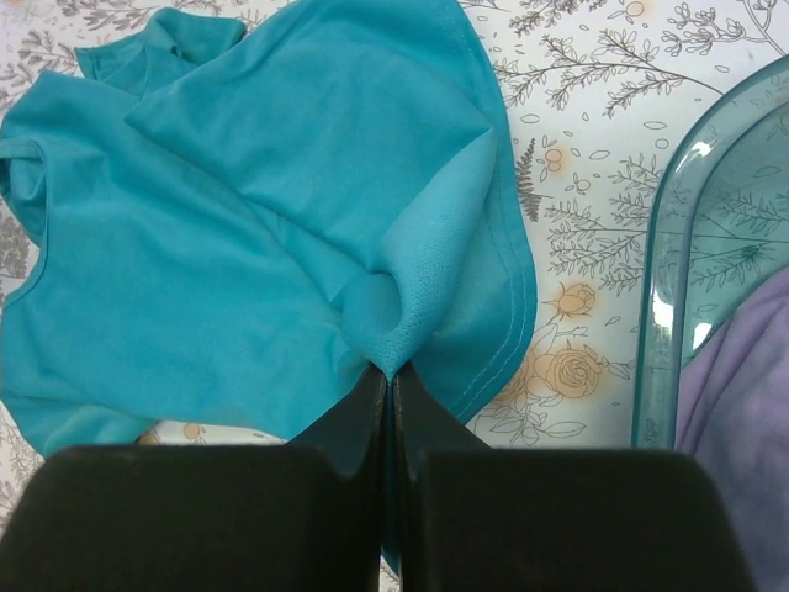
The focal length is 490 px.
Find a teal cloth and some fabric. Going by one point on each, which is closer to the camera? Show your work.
Teal cloth: at (273, 210), depth ≈ 30.6 cm
Fabric: at (748, 376), depth ≈ 19.9 cm
Comparison: 19.9 < 30.6
Answer: fabric
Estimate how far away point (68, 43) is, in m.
0.403
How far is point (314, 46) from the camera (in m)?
0.307
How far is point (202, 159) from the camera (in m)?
0.314
